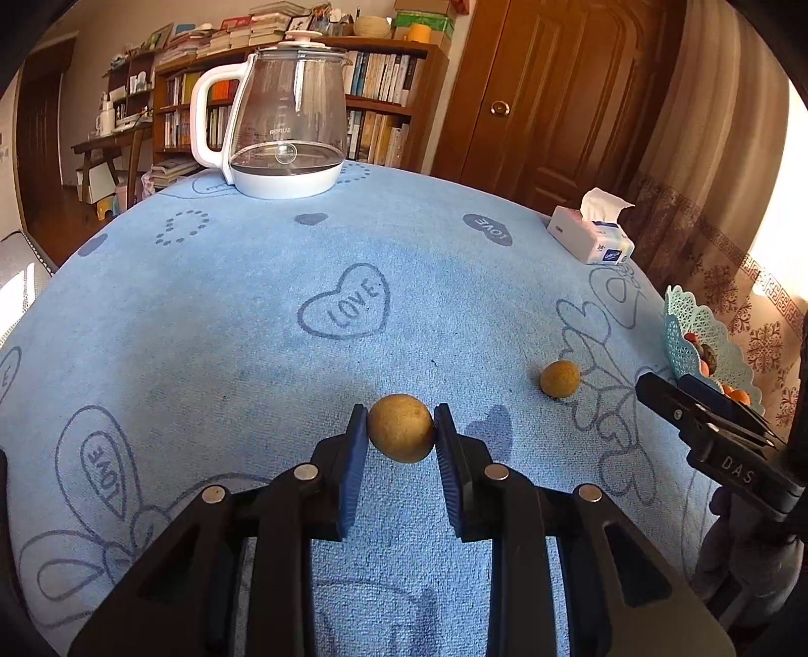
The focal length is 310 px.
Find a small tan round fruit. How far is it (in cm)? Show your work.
Location: (402, 428)
Endpoints: (401, 393), (401, 463)
Span in the image = 463 - 393 = 70 px
Actual span: about 2.6 cm
Depth = focal length * actual span / span in the image = 310 * 2.6 / 70 = 11.5 cm
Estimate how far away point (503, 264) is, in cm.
29.8
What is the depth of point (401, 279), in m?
0.240
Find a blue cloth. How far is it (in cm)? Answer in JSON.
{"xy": [253, 314], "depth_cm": 18.3}
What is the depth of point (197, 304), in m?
0.176
